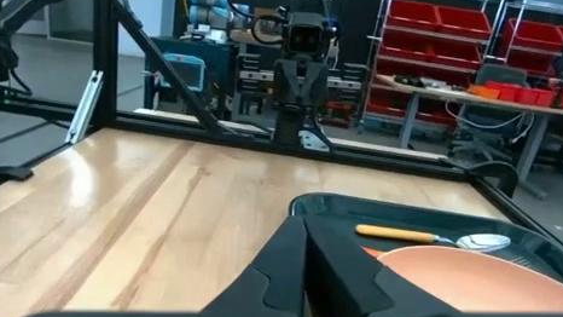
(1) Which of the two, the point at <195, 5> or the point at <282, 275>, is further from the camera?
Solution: The point at <195, 5>
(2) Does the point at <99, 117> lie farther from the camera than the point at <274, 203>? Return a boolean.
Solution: True
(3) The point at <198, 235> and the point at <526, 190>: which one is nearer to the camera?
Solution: The point at <198, 235>
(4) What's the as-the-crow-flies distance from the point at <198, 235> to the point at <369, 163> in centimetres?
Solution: 41.3 cm
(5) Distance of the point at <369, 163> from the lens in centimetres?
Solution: 74.4 cm
